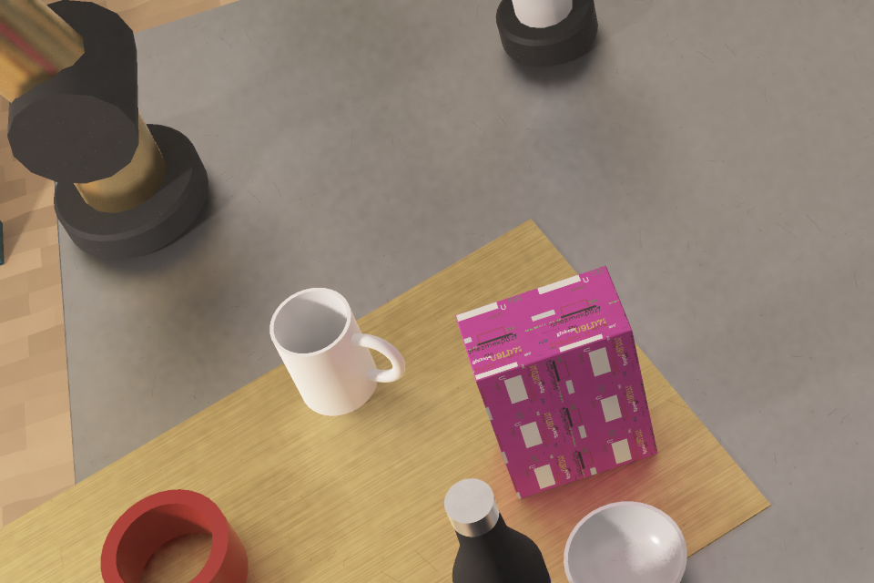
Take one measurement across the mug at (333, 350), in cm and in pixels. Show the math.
True size ≈ 10.5 cm
Edges: (293, 295), (368, 399)
Apparent size = √((368 - 293)² + (399 - 295)²) = 128 px
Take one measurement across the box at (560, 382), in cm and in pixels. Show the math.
True size ≈ 11.0 cm
Edges: (485, 407), (637, 357)
Apparent size = √((637 - 485)² + (407 - 357)²) = 160 px
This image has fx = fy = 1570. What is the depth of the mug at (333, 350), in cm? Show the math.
Distance = focal length × true size / apparent size = 1570 × 10.5 / 128 = 128.8 cm
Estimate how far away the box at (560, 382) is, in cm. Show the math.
Distance = focal length × true size / apparent size = 1570 × 11.0 / 160 = 107.9 cm
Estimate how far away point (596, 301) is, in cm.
107.3
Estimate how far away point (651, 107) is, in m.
1.39
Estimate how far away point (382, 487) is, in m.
1.22
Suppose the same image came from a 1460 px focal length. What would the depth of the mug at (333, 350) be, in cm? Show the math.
Distance = focal length × true size / apparent size = 1460 × 10.5 / 128 = 119.8 cm
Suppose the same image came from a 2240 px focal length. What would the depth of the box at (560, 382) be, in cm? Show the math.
Distance = focal length × true size / apparent size = 2240 × 11.0 / 160 = 154.0 cm
